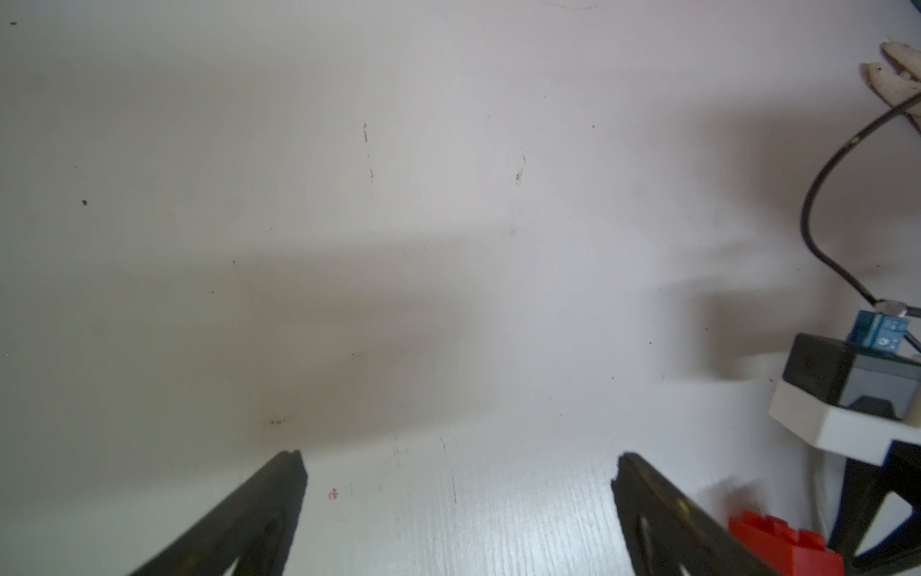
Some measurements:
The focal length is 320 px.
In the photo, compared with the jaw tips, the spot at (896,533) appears lower.
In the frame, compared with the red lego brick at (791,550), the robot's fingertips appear higher.
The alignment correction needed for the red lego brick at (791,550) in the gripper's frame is 16.4 cm to the right and 9.1 cm down.
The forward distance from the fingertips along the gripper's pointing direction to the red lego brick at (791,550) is 2.3 cm.
